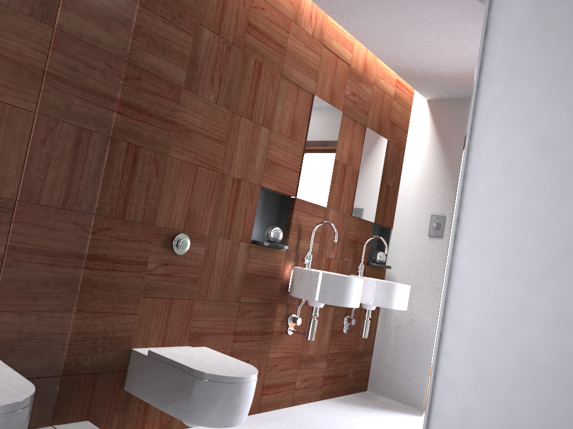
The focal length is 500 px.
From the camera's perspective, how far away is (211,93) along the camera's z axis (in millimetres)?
1639

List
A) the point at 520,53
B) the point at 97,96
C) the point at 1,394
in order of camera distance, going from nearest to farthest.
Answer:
the point at 520,53, the point at 1,394, the point at 97,96

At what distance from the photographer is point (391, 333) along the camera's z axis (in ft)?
3.62

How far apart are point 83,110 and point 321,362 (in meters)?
1.34

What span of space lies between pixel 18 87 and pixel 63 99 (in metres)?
0.16

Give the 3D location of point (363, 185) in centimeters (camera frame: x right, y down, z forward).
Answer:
(19, -7, 121)

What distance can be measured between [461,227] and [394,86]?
15.1 inches

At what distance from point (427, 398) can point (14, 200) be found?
1495 mm

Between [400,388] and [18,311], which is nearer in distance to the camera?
[400,388]

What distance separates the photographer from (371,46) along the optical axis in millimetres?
1271

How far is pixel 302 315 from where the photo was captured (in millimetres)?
1261

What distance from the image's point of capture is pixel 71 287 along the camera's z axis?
1.92 m

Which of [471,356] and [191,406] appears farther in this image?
[191,406]

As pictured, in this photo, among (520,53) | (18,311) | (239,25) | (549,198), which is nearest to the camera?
(549,198)

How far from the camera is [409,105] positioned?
1.17m

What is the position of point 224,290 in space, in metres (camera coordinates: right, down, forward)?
(-0.18, 0.22, 1.45)

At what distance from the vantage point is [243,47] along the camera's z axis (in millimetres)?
1579

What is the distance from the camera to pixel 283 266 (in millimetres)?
1327

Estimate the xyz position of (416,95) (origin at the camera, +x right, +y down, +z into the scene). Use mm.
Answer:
(305, -280, 1167)

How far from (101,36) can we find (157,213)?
0.77 m

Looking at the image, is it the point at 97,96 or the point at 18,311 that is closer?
the point at 18,311

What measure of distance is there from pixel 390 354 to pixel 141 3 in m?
1.70

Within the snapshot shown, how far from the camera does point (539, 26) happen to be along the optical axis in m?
1.04
